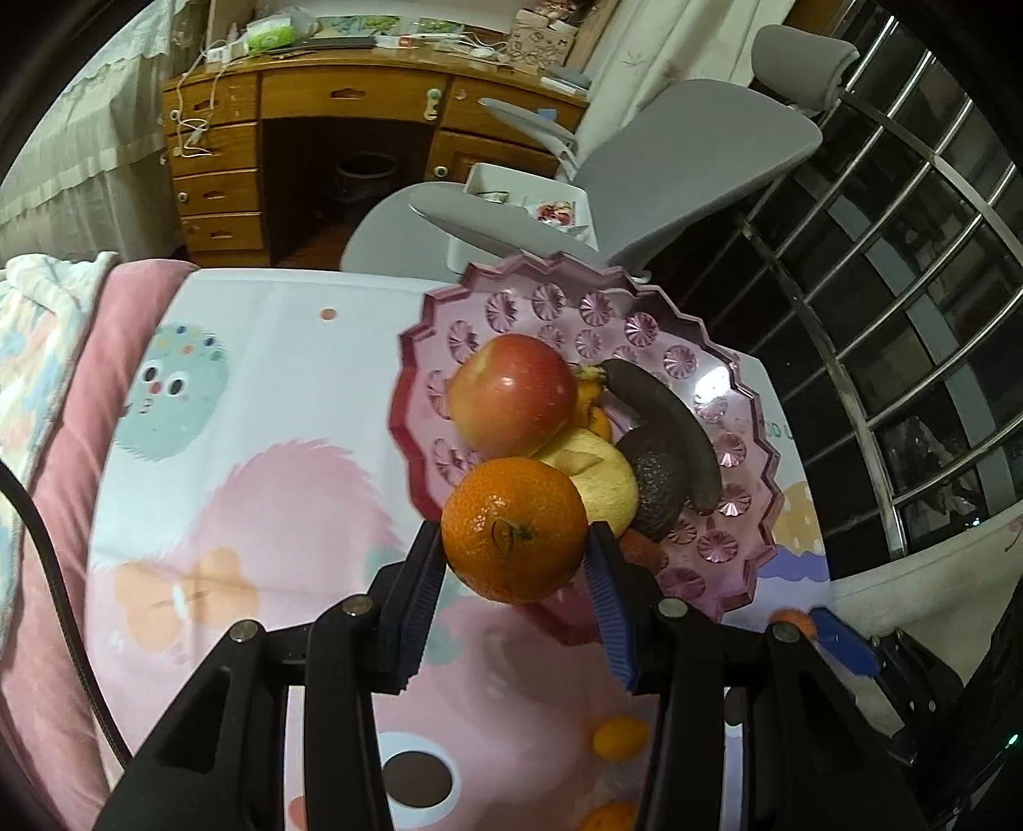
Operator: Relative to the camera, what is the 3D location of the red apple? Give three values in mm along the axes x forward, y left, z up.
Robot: (183, -2, 18)
